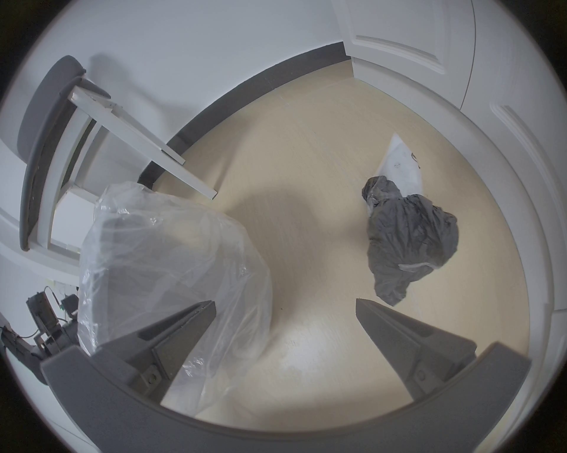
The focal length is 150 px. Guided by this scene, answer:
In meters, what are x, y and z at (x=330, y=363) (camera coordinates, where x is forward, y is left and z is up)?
(0.180, -0.072, -0.209)

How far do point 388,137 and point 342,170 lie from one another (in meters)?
0.138

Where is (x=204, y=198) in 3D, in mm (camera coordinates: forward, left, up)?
(416, 233, 84)

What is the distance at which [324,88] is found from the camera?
15.73 inches

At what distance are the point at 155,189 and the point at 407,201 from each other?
0.962 m

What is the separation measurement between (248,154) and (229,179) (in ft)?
0.301

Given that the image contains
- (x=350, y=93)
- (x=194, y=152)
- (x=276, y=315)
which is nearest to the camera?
(x=276, y=315)

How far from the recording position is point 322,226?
0.854ft

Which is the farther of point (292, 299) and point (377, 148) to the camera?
point (377, 148)

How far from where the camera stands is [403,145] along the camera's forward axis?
0.160 meters

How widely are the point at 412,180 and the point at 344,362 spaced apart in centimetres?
27.2

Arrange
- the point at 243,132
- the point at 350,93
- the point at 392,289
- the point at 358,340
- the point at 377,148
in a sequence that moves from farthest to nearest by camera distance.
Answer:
the point at 243,132
the point at 350,93
the point at 377,148
the point at 358,340
the point at 392,289

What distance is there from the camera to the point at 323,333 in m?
0.202

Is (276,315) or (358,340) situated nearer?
(358,340)

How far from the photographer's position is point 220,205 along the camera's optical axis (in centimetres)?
37.8

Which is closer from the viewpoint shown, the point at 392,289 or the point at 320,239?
the point at 392,289

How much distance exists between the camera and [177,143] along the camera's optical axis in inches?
22.54

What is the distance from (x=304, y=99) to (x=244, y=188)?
0.368m

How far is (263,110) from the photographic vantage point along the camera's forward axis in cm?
47.2

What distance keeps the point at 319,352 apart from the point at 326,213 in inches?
9.16

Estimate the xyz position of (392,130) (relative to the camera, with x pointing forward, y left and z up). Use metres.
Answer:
(0.263, -0.243, 0.218)

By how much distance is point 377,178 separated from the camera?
195mm

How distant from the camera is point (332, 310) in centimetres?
21.0
